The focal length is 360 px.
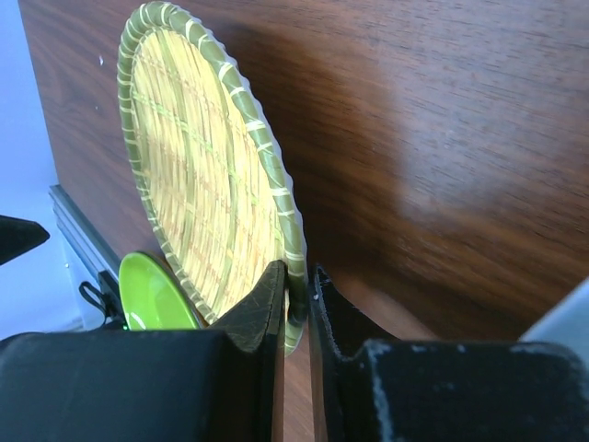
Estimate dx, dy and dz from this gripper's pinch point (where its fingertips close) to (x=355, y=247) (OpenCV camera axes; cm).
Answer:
(2.4, -0.9, 0.5)

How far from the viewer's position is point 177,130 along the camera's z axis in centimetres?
19.0

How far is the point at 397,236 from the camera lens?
0.138 m

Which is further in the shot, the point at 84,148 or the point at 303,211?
the point at 84,148

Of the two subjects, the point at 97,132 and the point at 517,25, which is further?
the point at 97,132

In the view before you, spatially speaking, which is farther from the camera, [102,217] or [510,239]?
[102,217]

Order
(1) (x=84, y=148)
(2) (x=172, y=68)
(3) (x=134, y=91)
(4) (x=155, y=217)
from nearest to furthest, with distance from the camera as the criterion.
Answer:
(2) (x=172, y=68), (3) (x=134, y=91), (4) (x=155, y=217), (1) (x=84, y=148)

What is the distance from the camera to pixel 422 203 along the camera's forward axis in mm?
127

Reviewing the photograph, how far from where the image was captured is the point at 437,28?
4.18 inches

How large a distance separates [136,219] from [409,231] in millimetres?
277

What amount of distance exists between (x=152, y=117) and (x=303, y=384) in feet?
0.589

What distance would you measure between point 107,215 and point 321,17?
0.349 m

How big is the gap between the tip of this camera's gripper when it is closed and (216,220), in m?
0.065

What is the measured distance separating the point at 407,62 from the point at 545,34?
0.124ft

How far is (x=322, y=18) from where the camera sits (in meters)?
0.132

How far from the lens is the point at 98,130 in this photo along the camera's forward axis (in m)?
0.336

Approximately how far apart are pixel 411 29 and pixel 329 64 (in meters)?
0.035

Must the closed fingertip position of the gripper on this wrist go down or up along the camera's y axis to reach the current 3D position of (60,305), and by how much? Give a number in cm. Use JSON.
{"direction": "down", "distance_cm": 12.9}

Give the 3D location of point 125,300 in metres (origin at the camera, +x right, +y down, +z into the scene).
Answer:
(-0.167, 0.070, 0.341)

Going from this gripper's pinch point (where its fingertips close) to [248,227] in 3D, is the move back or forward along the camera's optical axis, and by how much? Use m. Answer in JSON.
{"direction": "forward", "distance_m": 0.025}

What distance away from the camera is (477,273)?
120 mm

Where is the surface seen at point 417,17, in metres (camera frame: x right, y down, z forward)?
(0.035, -0.064, 0.109)

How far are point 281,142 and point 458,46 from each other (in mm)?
85

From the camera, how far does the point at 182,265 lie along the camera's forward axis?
0.757ft

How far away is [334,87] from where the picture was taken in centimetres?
13.8

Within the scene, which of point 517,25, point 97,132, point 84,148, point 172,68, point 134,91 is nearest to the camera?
point 517,25

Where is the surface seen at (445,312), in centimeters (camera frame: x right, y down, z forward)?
(5.3, 3.2, 13.3)
